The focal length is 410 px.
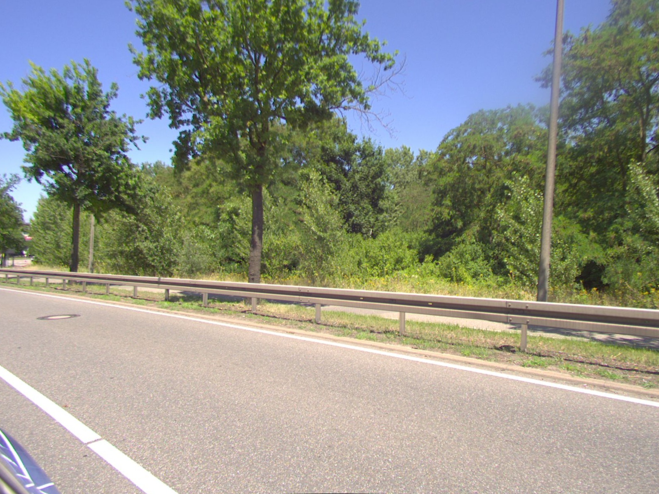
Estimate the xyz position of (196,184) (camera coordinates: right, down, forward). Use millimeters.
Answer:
(-11170, -5097, 34872)

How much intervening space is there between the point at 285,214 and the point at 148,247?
873cm

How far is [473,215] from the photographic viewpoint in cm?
2125

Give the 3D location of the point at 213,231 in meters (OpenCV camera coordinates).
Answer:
(-8.17, -1.10, 29.35)

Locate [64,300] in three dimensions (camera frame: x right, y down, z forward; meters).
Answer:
(-8.83, 1.72, 13.90)

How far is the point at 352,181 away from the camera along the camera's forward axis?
27.6 meters

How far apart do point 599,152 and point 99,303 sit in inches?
699

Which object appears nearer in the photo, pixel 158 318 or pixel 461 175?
pixel 158 318

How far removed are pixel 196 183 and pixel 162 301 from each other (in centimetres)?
2441

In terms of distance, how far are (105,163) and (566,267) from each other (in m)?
17.7

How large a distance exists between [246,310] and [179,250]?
1694cm

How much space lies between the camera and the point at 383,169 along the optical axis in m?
30.4

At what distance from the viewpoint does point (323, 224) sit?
1802 cm

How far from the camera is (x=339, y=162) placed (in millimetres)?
27679

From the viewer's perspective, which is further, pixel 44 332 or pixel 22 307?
pixel 22 307

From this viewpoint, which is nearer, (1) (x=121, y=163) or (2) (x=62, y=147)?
(2) (x=62, y=147)

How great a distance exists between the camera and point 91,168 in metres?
18.7

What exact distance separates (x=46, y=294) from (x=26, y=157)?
5.47 meters

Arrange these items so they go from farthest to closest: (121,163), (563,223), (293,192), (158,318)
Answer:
(293,192), (121,163), (563,223), (158,318)

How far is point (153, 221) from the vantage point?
82.1 ft

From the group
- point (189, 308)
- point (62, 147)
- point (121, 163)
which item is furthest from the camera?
point (121, 163)

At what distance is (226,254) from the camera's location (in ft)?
89.5

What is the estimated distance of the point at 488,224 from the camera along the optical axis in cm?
2141
